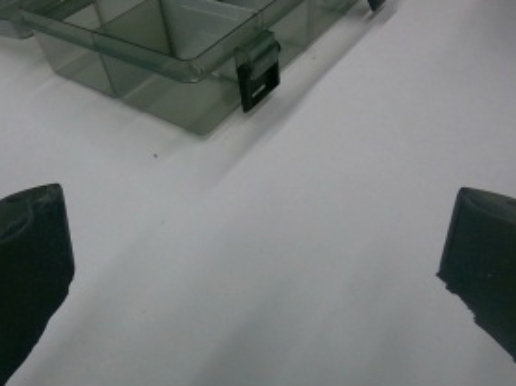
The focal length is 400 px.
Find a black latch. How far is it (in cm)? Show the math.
Position in the image: (257, 54)
Edges: (258, 38), (258, 101)
Size in pixels = 101 - 38 = 63 px
Actual size ≈ 2.9 cm
Distance from the camera = focal length × actual size / size in pixels = 400 × 2.9 / 63 = 18.4 cm
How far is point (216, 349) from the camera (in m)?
0.13
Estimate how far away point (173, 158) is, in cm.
19.1
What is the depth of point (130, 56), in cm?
18.1
